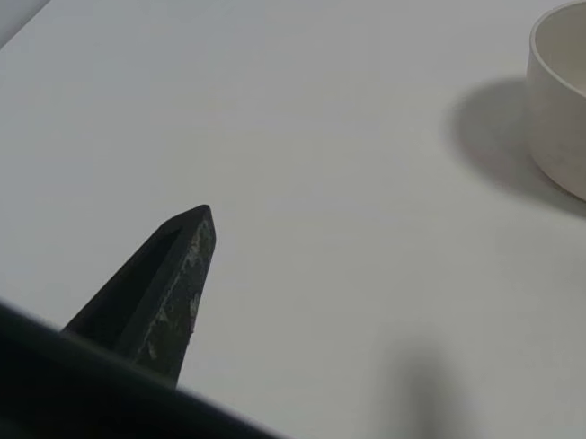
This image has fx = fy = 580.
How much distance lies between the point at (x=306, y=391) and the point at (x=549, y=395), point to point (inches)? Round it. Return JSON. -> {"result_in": 3}
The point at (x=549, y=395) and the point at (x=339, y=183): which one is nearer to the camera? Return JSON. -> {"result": "point at (x=549, y=395)"}
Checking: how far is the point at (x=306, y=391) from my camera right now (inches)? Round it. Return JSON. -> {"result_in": 8}
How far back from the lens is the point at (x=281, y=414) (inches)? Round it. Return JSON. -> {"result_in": 8}
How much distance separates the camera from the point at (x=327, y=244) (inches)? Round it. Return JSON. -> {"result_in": 10}
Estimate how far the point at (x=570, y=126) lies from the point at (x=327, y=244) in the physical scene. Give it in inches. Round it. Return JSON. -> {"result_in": 4}
